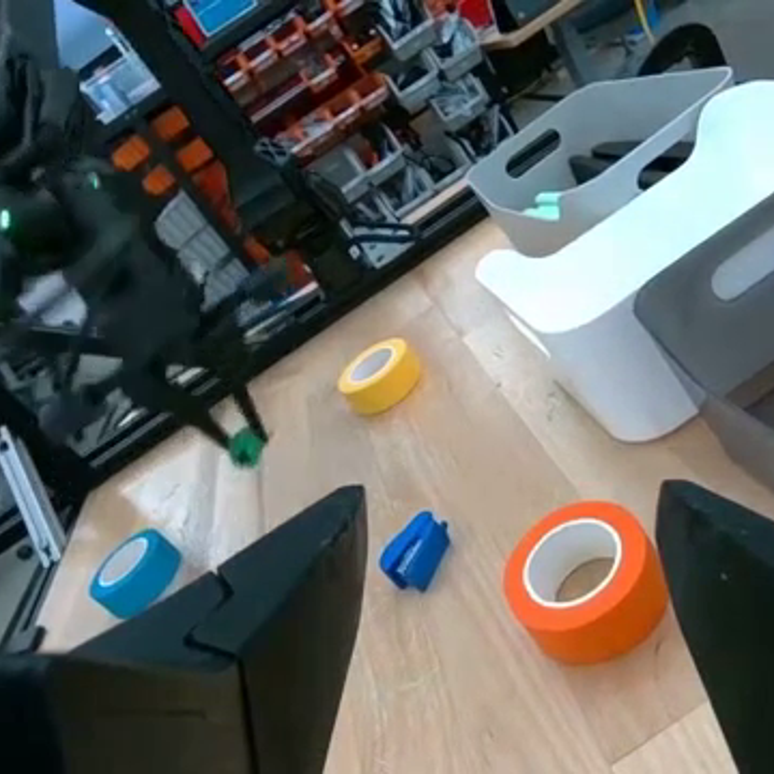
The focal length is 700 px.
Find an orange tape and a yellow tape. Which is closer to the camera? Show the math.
Orange tape: pixel (585, 631), depth ~ 25.5 cm
Yellow tape: pixel (381, 375), depth ~ 50.9 cm
Comparison: 25.5 < 50.9
Answer: orange tape
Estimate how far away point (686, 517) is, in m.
0.094
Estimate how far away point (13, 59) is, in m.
0.400
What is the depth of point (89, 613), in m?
0.532
